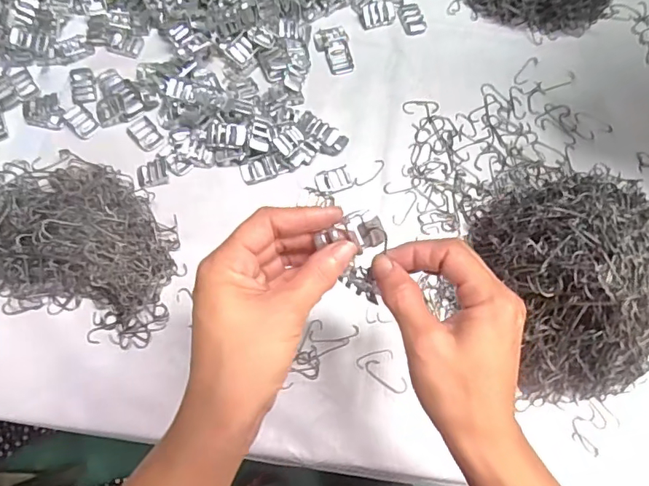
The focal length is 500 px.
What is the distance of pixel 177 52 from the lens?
0.56 m

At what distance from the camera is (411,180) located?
1.780ft

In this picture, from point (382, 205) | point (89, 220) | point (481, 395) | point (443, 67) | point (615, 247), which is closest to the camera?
point (481, 395)

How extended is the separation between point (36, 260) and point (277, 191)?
0.24 m

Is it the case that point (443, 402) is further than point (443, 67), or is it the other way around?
point (443, 67)

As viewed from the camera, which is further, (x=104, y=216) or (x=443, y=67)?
(x=443, y=67)

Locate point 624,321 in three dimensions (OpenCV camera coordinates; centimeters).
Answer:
(23.5, 6.2, 39.3)

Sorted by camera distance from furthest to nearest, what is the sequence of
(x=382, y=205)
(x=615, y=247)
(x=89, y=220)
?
(x=382, y=205) → (x=89, y=220) → (x=615, y=247)

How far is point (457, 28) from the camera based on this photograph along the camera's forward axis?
60.5cm

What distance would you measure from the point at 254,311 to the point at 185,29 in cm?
43.3

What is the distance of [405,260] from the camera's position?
11.08 inches

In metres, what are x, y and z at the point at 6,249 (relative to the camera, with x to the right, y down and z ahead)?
(-0.299, 0.007, 0.466)

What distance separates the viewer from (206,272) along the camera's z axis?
25.0 cm

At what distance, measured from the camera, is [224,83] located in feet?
1.84

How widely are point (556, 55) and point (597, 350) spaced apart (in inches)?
14.38

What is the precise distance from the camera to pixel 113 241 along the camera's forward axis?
461mm

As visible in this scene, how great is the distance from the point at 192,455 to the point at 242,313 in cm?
6.6

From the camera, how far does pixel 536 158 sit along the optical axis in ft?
1.83

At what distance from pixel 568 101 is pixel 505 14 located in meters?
0.13

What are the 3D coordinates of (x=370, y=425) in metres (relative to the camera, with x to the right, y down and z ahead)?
(0.043, 0.172, 0.468)

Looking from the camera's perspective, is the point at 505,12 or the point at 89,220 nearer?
the point at 89,220

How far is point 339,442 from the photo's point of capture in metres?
0.46

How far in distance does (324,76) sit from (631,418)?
0.47 metres
